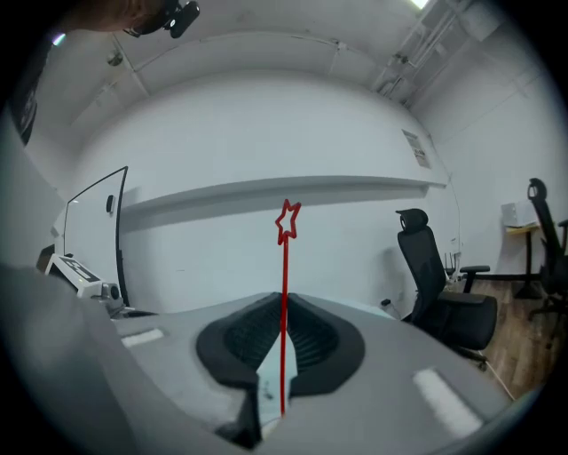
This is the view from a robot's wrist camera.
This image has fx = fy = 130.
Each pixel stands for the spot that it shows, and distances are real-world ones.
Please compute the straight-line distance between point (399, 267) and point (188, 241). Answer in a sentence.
The Euclidean distance from point (399, 267) to point (188, 241) measures 182.8 centimetres.

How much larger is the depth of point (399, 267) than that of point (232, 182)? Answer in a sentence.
Measured from the camera, point (399, 267) sits behind point (232, 182) by 26.7 centimetres.

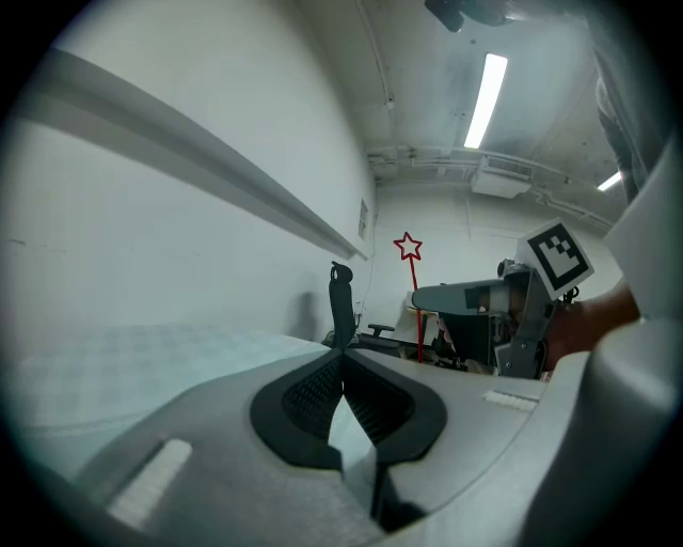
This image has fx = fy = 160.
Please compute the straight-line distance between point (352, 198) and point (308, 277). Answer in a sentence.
The Euclidean distance from point (352, 198) to point (308, 277) measures 110.0 centimetres.

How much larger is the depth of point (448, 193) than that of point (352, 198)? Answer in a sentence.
Measured from the camera, point (448, 193) sits behind point (352, 198) by 66.0 centimetres.

